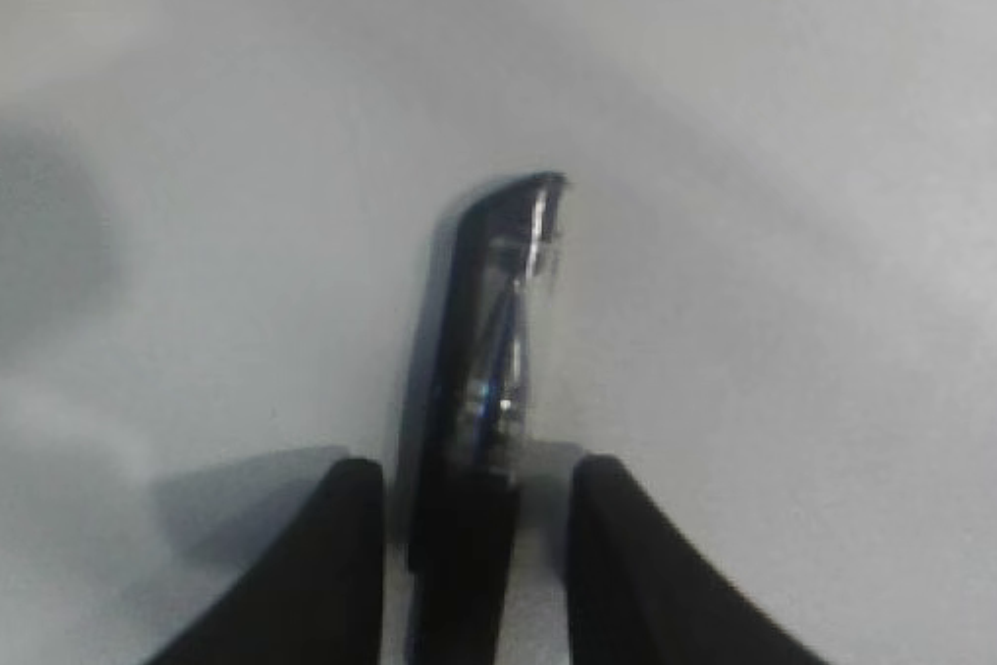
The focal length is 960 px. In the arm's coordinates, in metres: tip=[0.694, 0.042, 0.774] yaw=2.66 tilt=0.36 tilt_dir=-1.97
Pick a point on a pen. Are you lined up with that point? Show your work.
Pen: at (487, 428)
Where the gripper would land: (476, 529)
Offset right in the image ≈ 0.001 m
Offset up in the image ≈ 0.013 m
Image right, in the arm's axes = (cos(yaw), sin(yaw)) = (cos(2.66), sin(2.66)) = (-0.886, 0.463)
Image up, in the arm's axes = (-sin(yaw), cos(yaw)) = (-0.463, -0.886)
Move = offset right × image right + offset up × image up = 0.001 × (-0.886, 0.463) + 0.013 × (-0.463, -0.886) = (-0.007, -0.011) m
Goal = tip + move = (0.694, 0.042) + (-0.007, -0.011) = (0.687, 0.031) m
Length of the move = √((-0.007)² + (-0.011)²) = 0.013 m
Lined up (within 0.02 m)? 0.013 < 0.02, so yes
